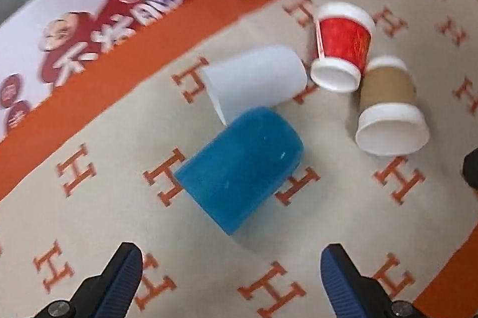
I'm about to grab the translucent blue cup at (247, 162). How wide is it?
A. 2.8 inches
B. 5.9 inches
A.
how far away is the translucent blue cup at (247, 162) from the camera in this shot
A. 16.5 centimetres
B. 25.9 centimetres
B.
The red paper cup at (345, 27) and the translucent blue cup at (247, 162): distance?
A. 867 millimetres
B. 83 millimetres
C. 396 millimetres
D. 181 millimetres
D.
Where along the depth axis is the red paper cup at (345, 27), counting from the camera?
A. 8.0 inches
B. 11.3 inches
B.
